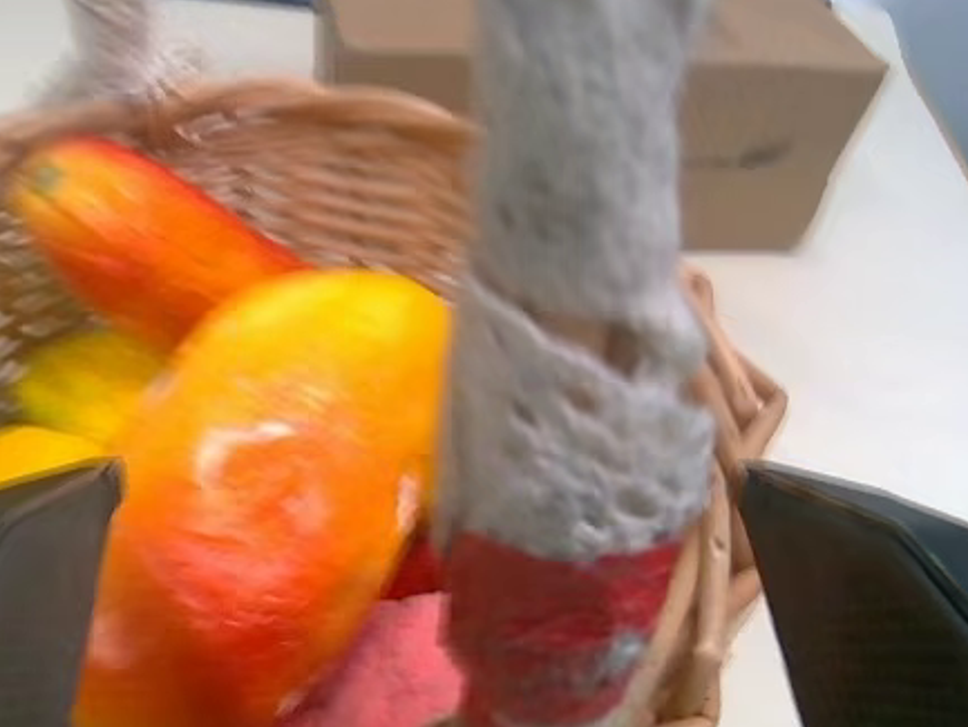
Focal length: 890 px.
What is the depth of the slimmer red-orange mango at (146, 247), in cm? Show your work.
Physical size ~ 3.9 cm
Edge pixels: (101, 313), (190, 184)
Size in the image = sqrt((190 - 101)**2 + (313 - 184)**2) = 157 px
Depth = focal length * physical size / size in the image = 890 * 3.9 / 157 = 22.1 cm
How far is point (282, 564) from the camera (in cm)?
14.9
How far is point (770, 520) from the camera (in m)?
0.088
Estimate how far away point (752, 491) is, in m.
0.089
